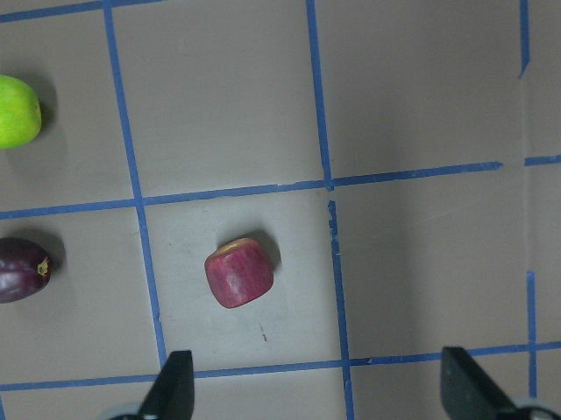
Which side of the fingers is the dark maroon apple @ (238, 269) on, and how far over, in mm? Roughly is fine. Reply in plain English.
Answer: Looks like 63 millimeters to the left.
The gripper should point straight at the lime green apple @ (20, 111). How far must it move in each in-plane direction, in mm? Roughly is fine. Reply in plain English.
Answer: Correction is 300 millimeters to the left and 134 millimeters up.
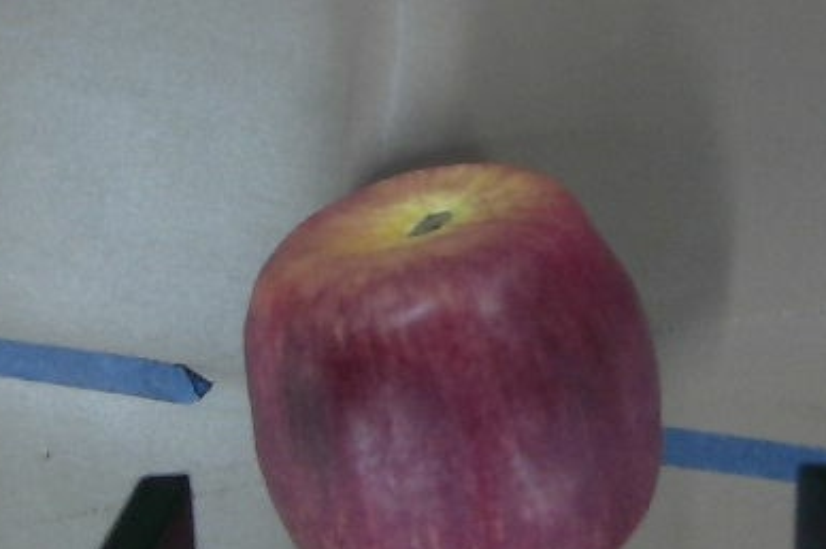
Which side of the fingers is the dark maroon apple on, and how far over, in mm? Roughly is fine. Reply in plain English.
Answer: Looks like 6 millimeters to the left.
